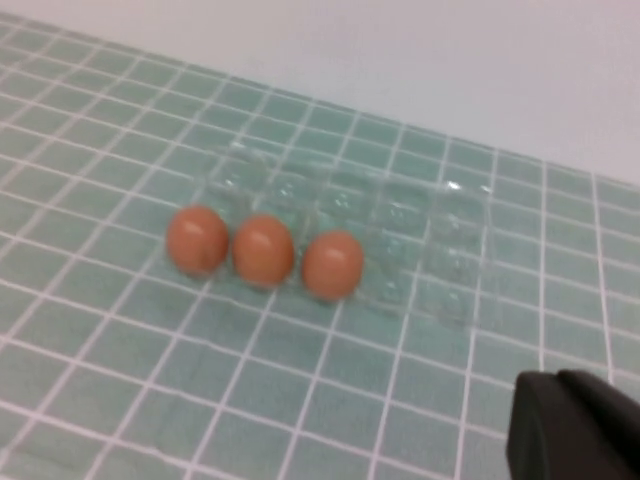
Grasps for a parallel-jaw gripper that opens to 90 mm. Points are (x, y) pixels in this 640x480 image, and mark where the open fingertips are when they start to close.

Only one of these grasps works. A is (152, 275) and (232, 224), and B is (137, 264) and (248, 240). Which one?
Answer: A

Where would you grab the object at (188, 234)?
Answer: [[154, 277], [238, 228]]

